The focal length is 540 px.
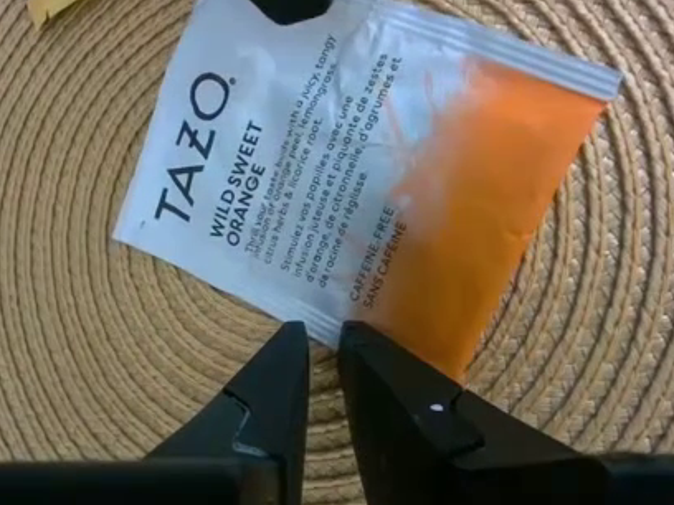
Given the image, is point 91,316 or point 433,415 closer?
point 433,415

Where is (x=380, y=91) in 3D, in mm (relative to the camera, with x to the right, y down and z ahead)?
(8, -30, 103)

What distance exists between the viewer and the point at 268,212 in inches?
4.10

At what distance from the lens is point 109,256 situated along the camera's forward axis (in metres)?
0.113

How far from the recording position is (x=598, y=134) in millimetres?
96

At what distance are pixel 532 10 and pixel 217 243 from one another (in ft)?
0.241

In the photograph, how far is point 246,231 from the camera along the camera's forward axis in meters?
0.104

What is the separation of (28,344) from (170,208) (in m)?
0.046

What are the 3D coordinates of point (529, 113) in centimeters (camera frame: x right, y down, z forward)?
(3.3, -2.4, 9.8)

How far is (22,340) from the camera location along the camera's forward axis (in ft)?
0.374

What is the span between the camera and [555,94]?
98 mm

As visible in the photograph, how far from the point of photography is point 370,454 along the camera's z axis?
3.55 inches

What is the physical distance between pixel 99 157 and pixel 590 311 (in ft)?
0.336

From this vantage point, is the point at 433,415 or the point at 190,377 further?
the point at 190,377

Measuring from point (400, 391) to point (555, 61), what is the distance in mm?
64

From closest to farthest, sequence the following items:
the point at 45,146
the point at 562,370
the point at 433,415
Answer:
the point at 433,415 < the point at 562,370 < the point at 45,146

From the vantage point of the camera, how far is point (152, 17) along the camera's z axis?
11.9cm

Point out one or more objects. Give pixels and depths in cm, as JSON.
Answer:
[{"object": "tea sachet", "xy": [355, 197], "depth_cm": 10.2}]
